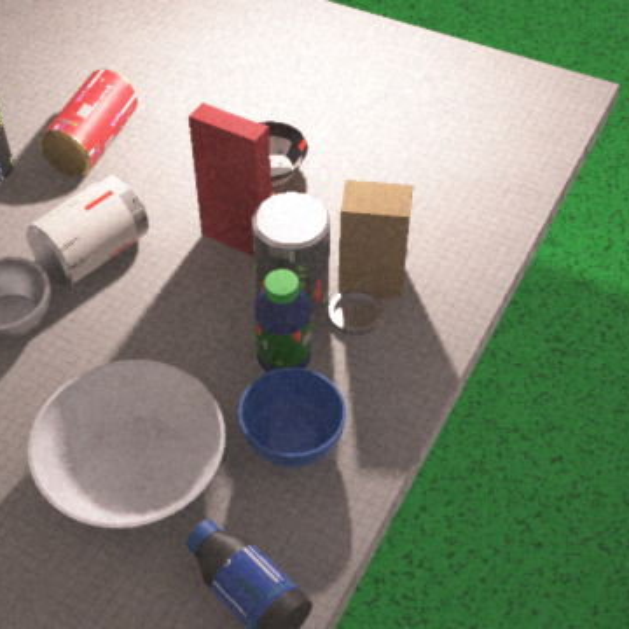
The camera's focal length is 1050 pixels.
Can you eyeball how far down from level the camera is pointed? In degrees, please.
approx. 51 deg
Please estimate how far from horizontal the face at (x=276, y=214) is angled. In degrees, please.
approx. 0 deg
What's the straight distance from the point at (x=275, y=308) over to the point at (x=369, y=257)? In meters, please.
approx. 0.13 m
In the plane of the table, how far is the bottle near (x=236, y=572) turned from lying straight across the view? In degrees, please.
approx. 46 deg
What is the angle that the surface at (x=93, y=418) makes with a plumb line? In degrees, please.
approx. 48 deg
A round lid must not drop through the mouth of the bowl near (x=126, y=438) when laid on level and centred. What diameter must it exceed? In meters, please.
approx. 0.17 m
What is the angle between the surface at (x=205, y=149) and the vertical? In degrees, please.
approx. 0 deg
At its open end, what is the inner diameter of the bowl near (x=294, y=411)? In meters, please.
approx. 0.09 m
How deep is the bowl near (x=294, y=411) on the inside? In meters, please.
approx. 0.05 m
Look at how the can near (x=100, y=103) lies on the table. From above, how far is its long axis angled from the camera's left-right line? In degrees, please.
approx. 69 deg
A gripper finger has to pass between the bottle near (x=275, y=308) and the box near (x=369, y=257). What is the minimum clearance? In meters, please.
approx. 0.07 m
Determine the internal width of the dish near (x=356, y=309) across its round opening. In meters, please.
approx. 0.05 m
